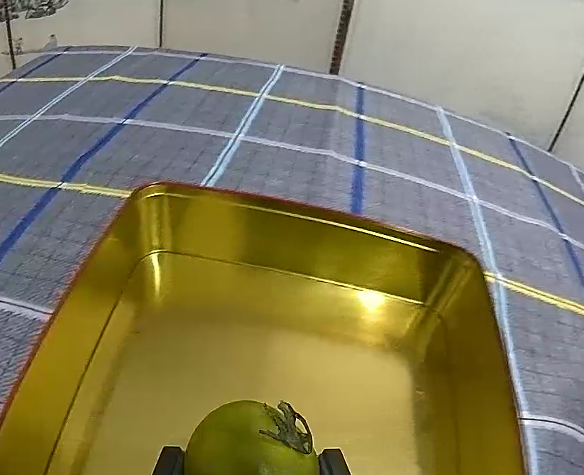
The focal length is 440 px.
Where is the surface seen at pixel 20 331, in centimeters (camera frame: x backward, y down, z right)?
(-18.4, 4.1, -13.6)

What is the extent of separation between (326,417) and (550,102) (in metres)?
0.895

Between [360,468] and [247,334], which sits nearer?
[360,468]

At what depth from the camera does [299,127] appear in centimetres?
39.8

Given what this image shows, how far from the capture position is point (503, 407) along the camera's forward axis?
0.149 m

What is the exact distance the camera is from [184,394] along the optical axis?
0.572 feet

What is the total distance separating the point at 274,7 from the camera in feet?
2.766

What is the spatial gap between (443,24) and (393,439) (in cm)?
81.0

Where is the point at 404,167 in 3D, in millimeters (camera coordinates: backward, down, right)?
(-376, -64, 99)

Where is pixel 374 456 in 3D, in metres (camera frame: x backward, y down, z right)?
(-0.168, 0.092, 0.037)

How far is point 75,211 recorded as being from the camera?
26.1cm

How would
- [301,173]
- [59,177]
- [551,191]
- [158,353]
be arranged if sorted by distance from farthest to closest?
[551,191], [301,173], [59,177], [158,353]

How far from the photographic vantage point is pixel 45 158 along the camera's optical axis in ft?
1.007

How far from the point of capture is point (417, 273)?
0.228 m

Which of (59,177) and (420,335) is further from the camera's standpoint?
(59,177)

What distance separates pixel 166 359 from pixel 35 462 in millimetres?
77

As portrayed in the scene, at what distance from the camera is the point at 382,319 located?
0.229 m

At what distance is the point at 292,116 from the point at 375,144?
83 millimetres

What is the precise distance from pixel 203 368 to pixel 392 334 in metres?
0.100

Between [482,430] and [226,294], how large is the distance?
0.141m

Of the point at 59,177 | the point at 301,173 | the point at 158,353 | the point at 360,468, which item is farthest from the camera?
the point at 301,173

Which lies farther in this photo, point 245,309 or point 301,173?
point 301,173

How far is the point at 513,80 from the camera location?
781 mm
